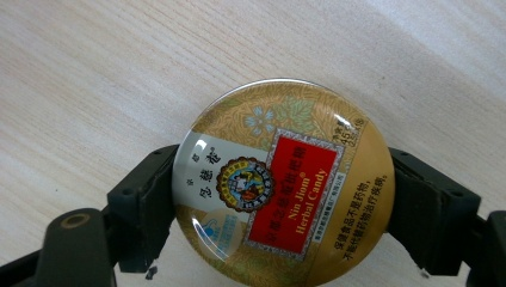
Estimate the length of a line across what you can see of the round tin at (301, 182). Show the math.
Real size ≈ 6.1 cm
Endpoints: (173, 182), (393, 182)
Size in pixels = 393 − 173 = 220 px
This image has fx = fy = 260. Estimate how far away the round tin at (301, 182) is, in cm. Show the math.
Depth = focal length × real size ÷ size in pixels = 260 × 6.1 ÷ 220 = 7.2 cm
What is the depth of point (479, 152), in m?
0.097
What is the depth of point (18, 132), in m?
0.106
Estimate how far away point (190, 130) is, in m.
0.071
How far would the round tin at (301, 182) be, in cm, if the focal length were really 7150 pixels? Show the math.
Depth = focal length × real size ÷ size in pixels = 7150 × 6.1 ÷ 220 = 198.2 cm
